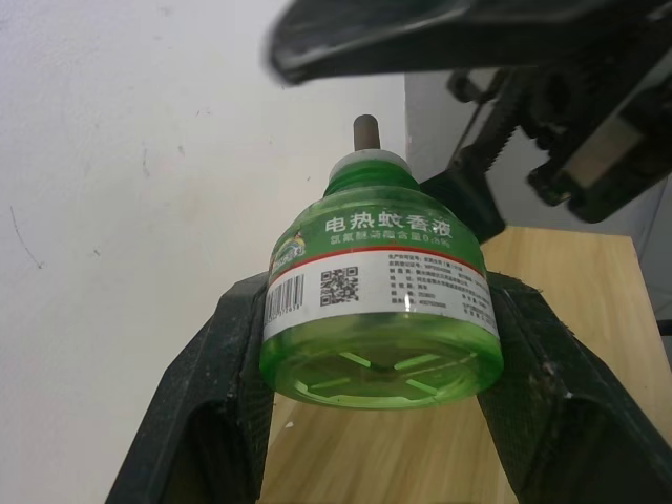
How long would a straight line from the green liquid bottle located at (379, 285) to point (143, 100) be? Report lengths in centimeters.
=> roughly 22.1 cm
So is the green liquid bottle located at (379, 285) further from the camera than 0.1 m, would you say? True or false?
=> false
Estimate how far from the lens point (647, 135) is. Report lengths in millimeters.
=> Maybe 81 mm.
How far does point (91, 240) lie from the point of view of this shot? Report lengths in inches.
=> Roughly 8.2 in from the viewpoint.
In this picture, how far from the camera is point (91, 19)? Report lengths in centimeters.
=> 20.0 cm, roughly.
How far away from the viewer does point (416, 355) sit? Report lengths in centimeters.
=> Its depth is about 6.5 cm.
